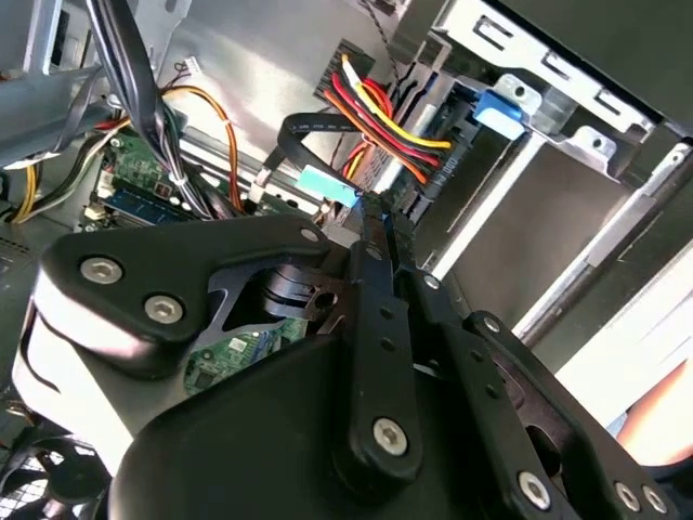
How far back from the lens is the spot at (512,295)? (in millimetres) Roughly is fine. 228 millimeters
Checking: how far is the spot at (225,400) from my camera right now? (in millimetres) Roughly is fine. 65 millimeters
How far into the scene is the spot at (642,413), counting from the camera? (in millimetres) Roughly is fine. 444 millimeters
The spot at (152,22) and the spot at (496,156): which of them is farther from the lens? the spot at (152,22)
Compute the depth of the spot at (406,373) in camera coordinates. (in millimetres) Roughly is fine. 78 millimeters
From the spot at (496,156), how far is the spot at (97,426)? (in millimetres) Roughly is fine. 149 millimeters
